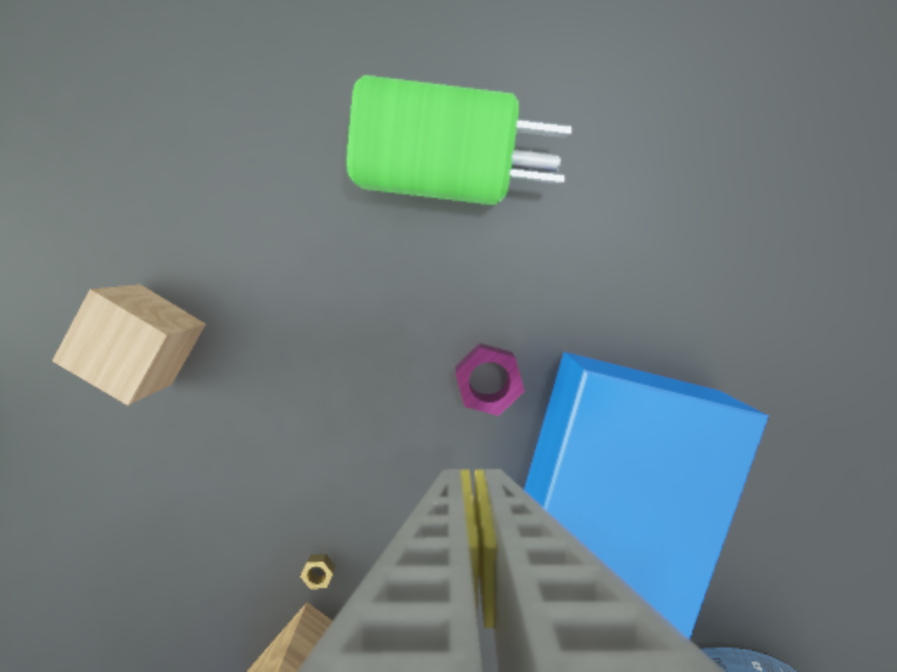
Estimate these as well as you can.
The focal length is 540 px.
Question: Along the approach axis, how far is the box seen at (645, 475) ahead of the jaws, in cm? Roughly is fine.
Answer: 2 cm in the pointing direction.

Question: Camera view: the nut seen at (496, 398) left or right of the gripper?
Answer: Going by the photo, right.

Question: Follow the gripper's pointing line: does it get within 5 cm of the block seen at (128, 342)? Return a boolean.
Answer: false

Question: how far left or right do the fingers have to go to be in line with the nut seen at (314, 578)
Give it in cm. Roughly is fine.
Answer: Something like 5 cm left.

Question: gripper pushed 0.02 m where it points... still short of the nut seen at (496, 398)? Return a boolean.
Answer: true

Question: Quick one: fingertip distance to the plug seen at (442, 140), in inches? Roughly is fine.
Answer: Distance is 4 in.

